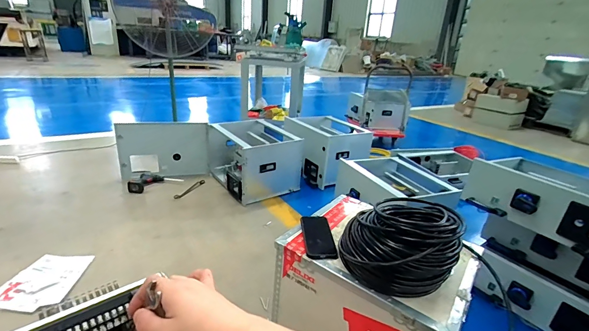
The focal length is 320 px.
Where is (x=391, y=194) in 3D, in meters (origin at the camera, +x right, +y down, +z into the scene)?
(0.482, 0.143, 1.579)

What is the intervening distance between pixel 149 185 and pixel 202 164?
36.9cm

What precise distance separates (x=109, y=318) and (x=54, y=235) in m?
1.431

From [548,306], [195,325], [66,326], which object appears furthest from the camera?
[548,306]

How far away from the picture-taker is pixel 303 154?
7.241ft

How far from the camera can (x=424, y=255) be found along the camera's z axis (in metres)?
0.651

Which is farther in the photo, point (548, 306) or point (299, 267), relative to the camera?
point (548, 306)

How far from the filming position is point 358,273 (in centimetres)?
73.2

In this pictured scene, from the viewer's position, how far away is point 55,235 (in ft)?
4.982

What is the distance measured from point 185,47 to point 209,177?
112.3cm

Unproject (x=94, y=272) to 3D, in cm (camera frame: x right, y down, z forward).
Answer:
(-82.6, 44.4, 131.3)

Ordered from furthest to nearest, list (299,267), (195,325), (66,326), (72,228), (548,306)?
(72,228) → (548,306) → (299,267) → (66,326) → (195,325)

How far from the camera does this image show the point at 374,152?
252.3cm

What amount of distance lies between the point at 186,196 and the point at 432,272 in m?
1.603

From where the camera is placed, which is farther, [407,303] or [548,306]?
[548,306]

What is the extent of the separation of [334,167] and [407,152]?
2.532 feet

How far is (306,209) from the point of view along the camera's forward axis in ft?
6.293

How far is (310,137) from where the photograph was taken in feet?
7.053

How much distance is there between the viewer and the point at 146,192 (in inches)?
78.28

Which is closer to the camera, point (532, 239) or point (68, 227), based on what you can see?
point (532, 239)

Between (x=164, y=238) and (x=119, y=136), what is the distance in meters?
0.937

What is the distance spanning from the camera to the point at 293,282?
832mm

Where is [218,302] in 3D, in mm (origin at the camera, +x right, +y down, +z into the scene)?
(-89, 160, 369)
